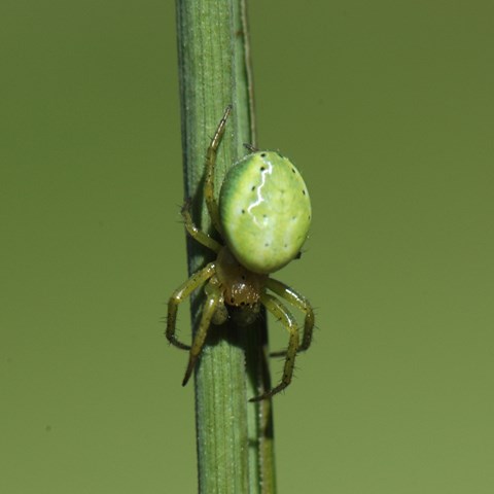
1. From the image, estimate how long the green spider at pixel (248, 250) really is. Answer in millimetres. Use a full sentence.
From one end to the other, the green spider at pixel (248, 250) is roughly 12 mm.
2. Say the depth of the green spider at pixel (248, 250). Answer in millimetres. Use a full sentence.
Relative to the camera, the green spider at pixel (248, 250) sits at a depth of 58 mm.
